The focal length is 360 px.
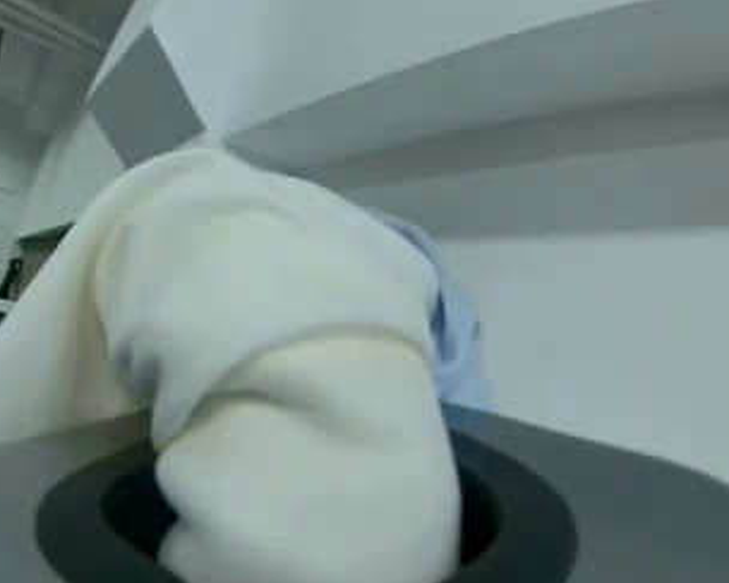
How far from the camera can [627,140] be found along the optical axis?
13.47 inches

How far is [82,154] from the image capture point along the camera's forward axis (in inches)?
57.70

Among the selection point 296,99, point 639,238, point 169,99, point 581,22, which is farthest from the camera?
point 169,99

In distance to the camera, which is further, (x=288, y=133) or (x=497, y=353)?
(x=288, y=133)

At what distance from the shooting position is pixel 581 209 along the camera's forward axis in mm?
370

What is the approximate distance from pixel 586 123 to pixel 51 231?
2573mm

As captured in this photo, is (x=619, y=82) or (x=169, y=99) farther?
(x=169, y=99)

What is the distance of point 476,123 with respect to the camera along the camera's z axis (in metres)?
0.430

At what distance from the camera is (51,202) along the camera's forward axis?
1.831 metres

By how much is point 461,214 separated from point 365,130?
0.176m

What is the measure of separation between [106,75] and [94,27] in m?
2.462

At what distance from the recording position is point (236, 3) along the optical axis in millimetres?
503

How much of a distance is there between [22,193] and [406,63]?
5.419 metres

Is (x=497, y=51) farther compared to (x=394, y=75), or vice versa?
(x=394, y=75)

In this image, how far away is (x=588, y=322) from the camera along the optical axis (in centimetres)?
35.7

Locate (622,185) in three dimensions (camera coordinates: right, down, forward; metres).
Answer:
(0.281, -0.101, 0.346)

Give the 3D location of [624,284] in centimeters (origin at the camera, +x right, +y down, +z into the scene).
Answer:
(26.4, 0.2, 34.0)

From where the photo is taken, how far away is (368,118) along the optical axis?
438 mm

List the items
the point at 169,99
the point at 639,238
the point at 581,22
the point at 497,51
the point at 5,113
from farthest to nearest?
1. the point at 5,113
2. the point at 169,99
3. the point at 639,238
4. the point at 497,51
5. the point at 581,22

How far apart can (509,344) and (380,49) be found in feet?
1.182

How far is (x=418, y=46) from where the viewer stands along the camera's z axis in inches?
12.69

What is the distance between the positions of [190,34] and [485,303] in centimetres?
59.6

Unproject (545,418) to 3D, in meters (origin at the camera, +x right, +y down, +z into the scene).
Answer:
(0.188, 0.135, 0.368)
